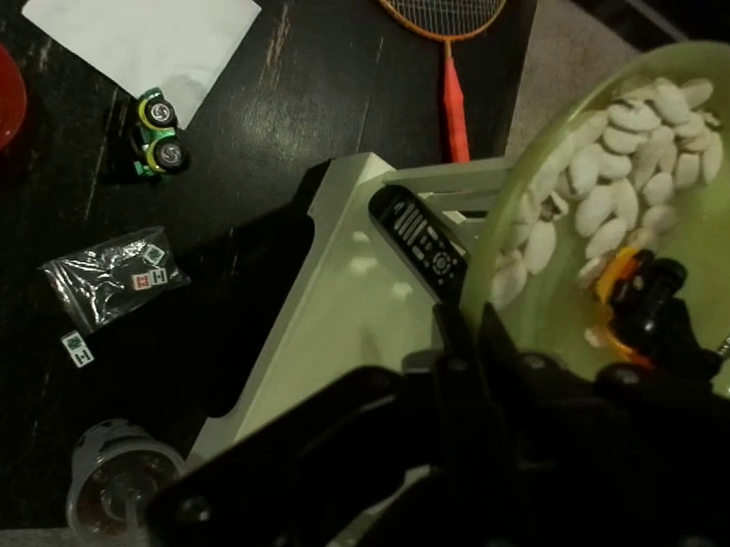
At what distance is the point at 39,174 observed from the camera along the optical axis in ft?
1.75

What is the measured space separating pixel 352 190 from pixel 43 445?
1.351 ft

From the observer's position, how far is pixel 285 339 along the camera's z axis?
595mm

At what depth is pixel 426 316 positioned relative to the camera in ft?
2.28

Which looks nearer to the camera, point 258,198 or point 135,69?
point 135,69

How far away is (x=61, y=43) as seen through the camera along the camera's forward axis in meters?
0.53

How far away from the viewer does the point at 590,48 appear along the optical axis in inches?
60.54

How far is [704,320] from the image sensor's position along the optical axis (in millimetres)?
222

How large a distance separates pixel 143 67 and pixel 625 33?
136.3 cm

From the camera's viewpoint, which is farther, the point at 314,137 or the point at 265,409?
the point at 314,137

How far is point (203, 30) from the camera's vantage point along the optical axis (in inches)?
23.69

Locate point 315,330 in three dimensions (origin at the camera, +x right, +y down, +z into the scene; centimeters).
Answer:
(-5.5, 6.3, 61.3)

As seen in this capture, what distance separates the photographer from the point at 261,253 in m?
0.66

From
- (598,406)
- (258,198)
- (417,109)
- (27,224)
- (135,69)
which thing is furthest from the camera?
(417,109)

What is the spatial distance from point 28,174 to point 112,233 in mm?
90

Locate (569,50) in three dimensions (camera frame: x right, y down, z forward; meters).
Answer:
(0.551, -0.601, 1.506)

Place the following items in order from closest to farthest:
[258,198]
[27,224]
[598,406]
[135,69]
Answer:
[598,406] < [27,224] < [135,69] < [258,198]

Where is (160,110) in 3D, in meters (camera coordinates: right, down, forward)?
(-0.196, -0.157, 0.538)

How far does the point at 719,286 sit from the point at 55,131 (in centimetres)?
55.8

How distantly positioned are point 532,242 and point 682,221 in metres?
0.08

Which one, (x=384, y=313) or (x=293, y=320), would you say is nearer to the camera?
(x=293, y=320)

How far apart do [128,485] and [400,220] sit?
1.219 ft

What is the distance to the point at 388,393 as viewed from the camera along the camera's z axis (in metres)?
0.12
